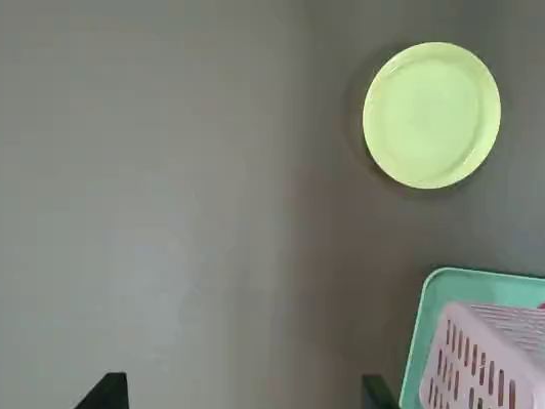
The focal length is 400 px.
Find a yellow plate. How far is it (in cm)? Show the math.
Location: (431, 113)
Endpoints: (431, 42), (431, 189)
Span in pixels = 189 - 42 = 147 px
True span: about 18.7 cm
Distance from the camera = focal length * true span / span in pixels = 400 * 18.7 / 147 = 50.9 cm
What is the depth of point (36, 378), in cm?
57.8
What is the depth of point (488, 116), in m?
0.532
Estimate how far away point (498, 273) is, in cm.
57.9
